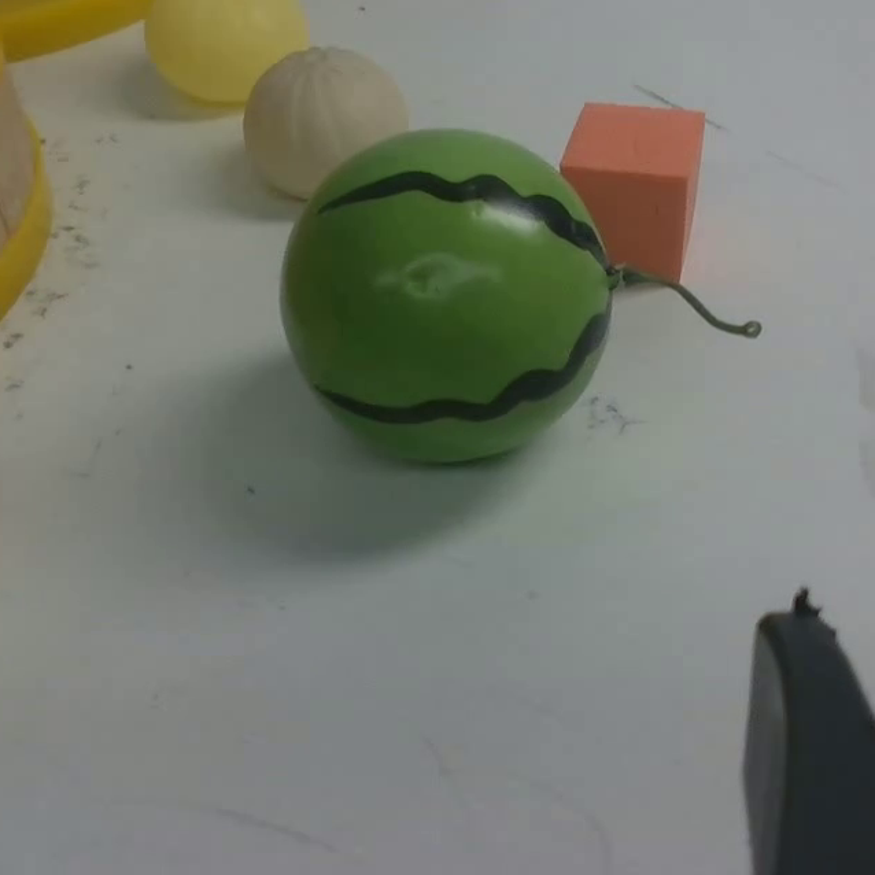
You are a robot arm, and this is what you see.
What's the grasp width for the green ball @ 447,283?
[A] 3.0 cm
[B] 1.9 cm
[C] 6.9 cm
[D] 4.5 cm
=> C
